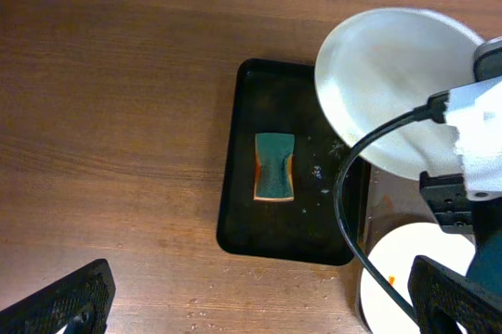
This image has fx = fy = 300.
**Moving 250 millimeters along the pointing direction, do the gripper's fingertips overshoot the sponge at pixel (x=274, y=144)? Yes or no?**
No

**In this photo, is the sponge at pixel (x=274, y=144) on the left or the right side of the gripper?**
Right

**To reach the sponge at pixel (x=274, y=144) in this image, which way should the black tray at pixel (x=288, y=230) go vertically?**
Up

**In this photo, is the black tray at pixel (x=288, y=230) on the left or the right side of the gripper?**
Right

